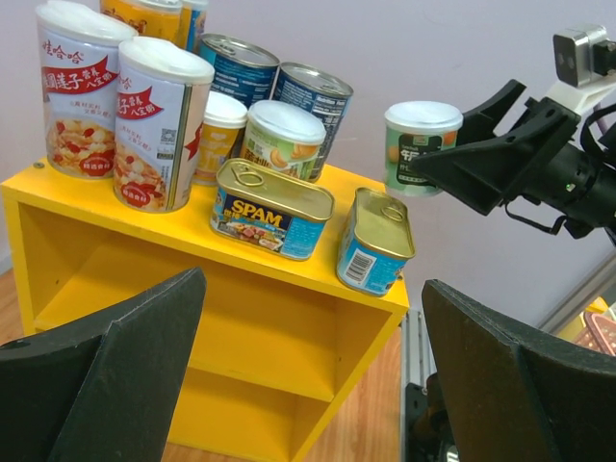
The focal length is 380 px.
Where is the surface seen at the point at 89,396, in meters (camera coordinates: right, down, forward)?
(-0.045, 0.032, 0.075)

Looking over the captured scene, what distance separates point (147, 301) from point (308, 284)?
22.3 centimetres

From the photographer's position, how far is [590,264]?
748 millimetres

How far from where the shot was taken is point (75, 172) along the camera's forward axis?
0.315 m

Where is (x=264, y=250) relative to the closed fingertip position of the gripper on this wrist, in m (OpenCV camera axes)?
(-0.042, -0.005, 0.176)

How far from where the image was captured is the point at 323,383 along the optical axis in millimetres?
427

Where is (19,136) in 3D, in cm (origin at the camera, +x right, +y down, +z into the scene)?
(-45.7, -15.3, 57.6)

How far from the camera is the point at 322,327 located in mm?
492

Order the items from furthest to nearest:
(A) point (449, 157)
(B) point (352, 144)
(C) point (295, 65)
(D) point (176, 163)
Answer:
1. (B) point (352, 144)
2. (C) point (295, 65)
3. (A) point (449, 157)
4. (D) point (176, 163)

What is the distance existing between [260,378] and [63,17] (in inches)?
14.26

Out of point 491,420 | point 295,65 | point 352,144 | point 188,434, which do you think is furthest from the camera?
point 352,144

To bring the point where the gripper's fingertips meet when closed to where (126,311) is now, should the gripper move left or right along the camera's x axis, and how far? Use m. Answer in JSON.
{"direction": "left", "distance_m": 0.048}

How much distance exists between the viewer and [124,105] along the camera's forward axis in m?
0.269

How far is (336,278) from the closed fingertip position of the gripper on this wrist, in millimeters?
184

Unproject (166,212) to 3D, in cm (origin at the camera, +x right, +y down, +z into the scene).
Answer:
(-12.7, -1.9, 32.2)

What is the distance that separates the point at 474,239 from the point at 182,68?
670 mm

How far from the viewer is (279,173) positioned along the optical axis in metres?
0.340

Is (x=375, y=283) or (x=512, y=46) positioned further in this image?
(x=512, y=46)

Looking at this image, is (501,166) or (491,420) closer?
(491,420)

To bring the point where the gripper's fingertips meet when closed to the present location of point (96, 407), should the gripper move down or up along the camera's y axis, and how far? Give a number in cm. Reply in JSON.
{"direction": "down", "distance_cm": 1.8}

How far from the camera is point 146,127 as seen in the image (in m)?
0.272

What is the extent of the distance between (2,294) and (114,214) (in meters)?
0.442

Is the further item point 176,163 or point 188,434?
point 188,434

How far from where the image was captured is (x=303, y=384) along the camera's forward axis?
0.418 metres

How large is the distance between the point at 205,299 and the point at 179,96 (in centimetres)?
27.2

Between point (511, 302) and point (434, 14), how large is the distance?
608 mm

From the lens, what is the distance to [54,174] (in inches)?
12.31
